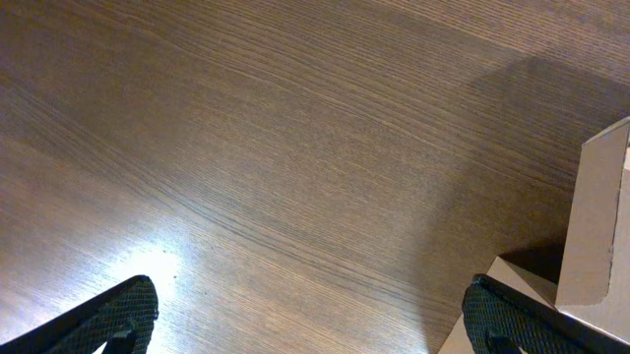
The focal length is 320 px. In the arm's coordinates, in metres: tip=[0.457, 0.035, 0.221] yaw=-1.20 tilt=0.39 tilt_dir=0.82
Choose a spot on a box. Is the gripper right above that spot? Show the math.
Box: pixel (594, 286)
Where the gripper would land: (355, 186)
Offset right in the image ≈ 0.148 m
Offset up in the image ≈ -0.039 m
Image right, in the arm's axes = (cos(yaw), sin(yaw)) = (cos(-1.20), sin(-1.20)) = (0.362, -0.932)
Image up, in the arm's axes = (-sin(yaw), cos(yaw)) = (0.932, 0.362)
Move = offset right × image right + offset up × image up = 0.148 × (0.362, -0.932) + (-0.039) × (0.932, 0.362) = (0.017, -0.152) m
Target = tip + move = (0.457, 0.035) + (0.017, -0.152) = (0.474, -0.117) m
Distance to move = √(0.017² + (-0.152)²) = 0.153 m
Lined up (within 0.02 m)? 0.153 ≥ 0.02, so no
